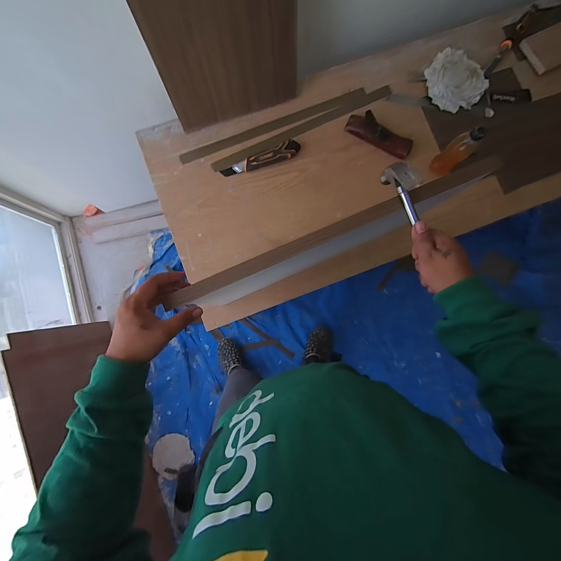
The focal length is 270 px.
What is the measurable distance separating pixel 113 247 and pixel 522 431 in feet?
5.100

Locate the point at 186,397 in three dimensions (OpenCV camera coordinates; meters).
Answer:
(-0.447, 0.557, 1.268)

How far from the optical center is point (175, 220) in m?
0.727

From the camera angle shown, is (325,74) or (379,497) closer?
(379,497)

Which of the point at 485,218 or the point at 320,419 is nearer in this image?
the point at 320,419

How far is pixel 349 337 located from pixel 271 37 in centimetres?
119.2

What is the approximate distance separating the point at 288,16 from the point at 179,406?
1.452 metres

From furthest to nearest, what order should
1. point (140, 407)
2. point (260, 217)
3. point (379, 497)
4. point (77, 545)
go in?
1. point (260, 217)
2. point (140, 407)
3. point (77, 545)
4. point (379, 497)

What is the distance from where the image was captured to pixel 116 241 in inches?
52.85

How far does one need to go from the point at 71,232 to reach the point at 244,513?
159.3 cm

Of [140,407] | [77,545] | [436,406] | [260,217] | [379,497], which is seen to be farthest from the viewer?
[436,406]

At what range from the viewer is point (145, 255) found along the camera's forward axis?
1.337m

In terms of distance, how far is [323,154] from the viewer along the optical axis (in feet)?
2.508

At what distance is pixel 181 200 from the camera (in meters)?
0.737

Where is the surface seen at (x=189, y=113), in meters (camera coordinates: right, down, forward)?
(-0.246, -0.449, 0.715)

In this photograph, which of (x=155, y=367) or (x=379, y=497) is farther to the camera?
(x=155, y=367)

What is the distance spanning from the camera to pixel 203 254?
2.407 ft

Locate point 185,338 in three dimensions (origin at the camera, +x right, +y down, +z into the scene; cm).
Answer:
(-45.7, 27.9, 128.7)

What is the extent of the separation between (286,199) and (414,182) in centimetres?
44.8

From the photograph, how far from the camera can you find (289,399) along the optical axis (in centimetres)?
30.5

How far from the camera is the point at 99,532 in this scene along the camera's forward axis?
27.2 cm

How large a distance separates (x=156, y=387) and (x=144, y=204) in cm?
93.6

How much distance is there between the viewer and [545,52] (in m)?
0.809
